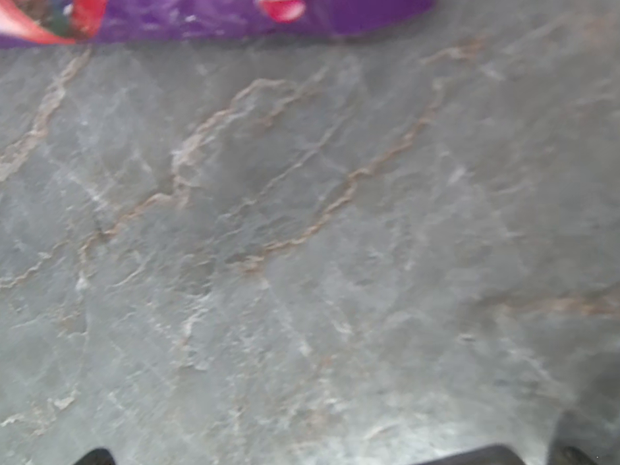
Input: From the camera, how far is pixel x=474, y=207?
Output: Approx. 89 millimeters
Input: Give me the range from the camera to pixel x=93, y=424.
Output: Approx. 150 millimeters
Input: What distance is pixel x=271, y=47 from the camera at?
Output: Approx. 98 millimeters
Input: Measure the straight-line distance from pixel x=271, y=47 to pixel x=474, y=207.
Output: Approx. 55 millimeters
Input: Pixel x=516, y=146 is how far from the camera?
Output: Approx. 84 millimeters
Input: Say how far pixel x=532, y=453 is from pixel x=287, y=80.
Output: Approx. 94 millimeters
